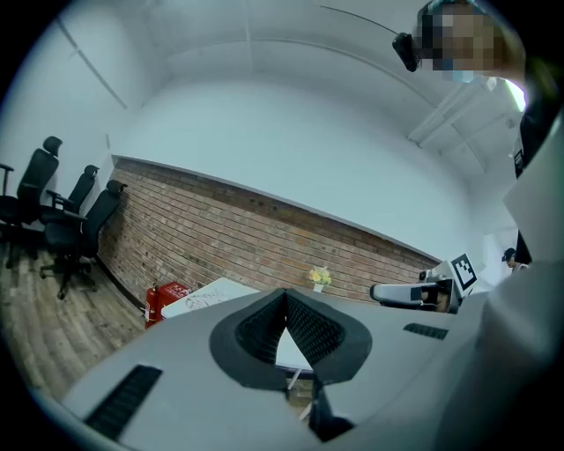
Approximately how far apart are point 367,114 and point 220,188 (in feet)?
5.557

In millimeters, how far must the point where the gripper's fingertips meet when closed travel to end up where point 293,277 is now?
897

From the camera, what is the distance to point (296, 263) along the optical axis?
0.957m

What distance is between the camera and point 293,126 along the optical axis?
984mm

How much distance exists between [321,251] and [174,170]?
1.558 m

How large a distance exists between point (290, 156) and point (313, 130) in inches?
13.97

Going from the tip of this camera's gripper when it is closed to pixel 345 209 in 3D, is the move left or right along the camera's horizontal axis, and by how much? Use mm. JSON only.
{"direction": "right", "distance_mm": 442}

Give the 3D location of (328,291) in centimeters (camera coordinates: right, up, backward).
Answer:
(34.8, -51.1, -93.0)

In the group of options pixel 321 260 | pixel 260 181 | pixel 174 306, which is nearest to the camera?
pixel 174 306

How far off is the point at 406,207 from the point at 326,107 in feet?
4.025

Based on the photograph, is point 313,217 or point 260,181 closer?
point 260,181

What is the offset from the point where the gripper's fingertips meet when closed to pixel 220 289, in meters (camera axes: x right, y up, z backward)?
(-0.379, -0.334, -0.597)

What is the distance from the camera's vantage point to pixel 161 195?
0.998 m

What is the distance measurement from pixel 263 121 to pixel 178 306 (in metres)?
1.373

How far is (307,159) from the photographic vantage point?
36.88 inches

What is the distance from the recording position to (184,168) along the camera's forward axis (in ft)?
2.963

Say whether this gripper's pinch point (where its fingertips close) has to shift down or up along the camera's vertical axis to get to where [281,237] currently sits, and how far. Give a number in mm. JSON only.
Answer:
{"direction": "down", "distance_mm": 41}

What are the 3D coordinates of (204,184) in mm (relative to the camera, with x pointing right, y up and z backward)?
(-676, 350, -1032)

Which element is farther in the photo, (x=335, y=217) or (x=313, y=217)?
(x=313, y=217)

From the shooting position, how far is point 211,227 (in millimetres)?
974

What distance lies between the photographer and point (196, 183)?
1031 mm

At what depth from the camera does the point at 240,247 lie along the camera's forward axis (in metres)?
0.960

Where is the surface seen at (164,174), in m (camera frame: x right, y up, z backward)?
(-1.198, 0.506, -1.034)

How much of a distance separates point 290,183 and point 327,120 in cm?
77.6

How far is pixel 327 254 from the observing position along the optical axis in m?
0.980

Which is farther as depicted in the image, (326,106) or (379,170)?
(326,106)

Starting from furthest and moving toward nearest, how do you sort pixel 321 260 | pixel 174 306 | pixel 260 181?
pixel 321 260
pixel 260 181
pixel 174 306
